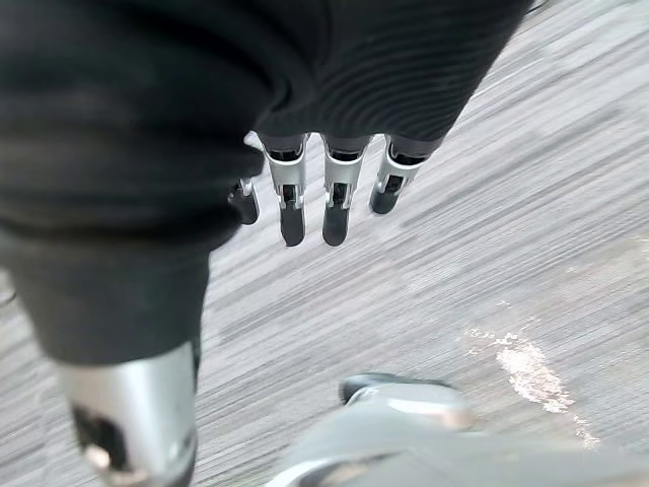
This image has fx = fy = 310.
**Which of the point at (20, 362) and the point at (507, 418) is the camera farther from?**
Looks like the point at (20, 362).

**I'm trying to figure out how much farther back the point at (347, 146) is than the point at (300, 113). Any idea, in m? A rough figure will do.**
Around 0.03 meters, I think.

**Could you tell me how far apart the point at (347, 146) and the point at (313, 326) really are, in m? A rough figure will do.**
Best guess: 0.51 meters.

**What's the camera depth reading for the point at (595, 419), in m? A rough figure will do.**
The depth is 0.42 meters.

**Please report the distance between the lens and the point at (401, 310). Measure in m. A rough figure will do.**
Maybe 0.53 meters.

